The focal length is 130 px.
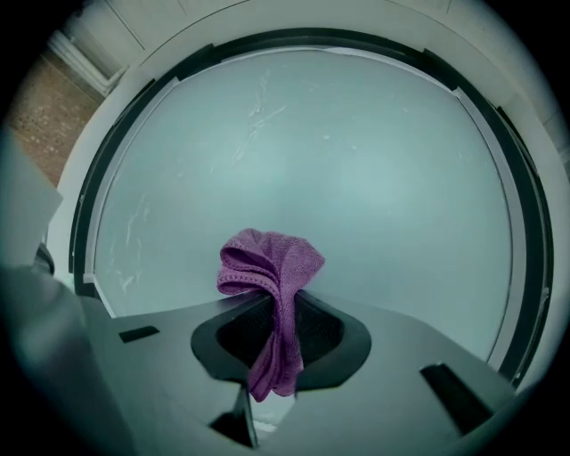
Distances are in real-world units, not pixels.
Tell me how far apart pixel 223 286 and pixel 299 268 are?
0.06m

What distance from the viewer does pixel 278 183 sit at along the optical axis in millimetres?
194

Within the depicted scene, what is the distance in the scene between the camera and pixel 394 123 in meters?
0.19

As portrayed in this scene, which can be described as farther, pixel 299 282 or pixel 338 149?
pixel 338 149

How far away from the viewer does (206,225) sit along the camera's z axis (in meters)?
0.20

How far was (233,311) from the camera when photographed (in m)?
0.07

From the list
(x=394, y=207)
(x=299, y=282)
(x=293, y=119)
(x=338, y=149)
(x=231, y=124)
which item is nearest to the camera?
(x=299, y=282)

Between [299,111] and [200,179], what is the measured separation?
9.23 inches

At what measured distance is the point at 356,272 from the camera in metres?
0.15

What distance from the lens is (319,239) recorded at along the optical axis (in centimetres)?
17.0

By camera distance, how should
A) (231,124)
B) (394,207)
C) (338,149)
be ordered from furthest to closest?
(231,124) > (338,149) > (394,207)

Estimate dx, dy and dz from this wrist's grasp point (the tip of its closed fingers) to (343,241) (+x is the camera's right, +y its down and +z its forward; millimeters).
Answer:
(82, -32, 59)

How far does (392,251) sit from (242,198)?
228 mm

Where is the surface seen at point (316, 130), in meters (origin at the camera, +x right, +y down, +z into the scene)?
(0.055, -0.168, 0.205)

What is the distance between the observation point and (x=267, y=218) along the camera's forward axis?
0.19 metres

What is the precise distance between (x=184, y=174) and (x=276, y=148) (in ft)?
0.65

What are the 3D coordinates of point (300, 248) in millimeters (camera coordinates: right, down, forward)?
(12, 18, 107)

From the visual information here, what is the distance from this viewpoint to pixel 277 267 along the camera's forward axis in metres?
0.10

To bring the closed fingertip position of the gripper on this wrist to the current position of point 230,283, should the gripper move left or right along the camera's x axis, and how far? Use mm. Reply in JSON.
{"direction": "left", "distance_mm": 36}

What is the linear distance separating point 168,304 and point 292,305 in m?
0.26

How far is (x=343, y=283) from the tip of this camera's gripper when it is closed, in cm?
9.6

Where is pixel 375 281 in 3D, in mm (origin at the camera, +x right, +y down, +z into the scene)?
(117, 73, 149)

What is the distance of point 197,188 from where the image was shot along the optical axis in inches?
8.62

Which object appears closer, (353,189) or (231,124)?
(353,189)

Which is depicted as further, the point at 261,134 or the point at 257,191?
the point at 261,134

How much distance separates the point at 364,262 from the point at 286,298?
0.12 m

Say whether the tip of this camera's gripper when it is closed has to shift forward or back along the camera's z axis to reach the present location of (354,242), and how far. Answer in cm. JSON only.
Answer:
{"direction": "forward", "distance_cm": 5.6}
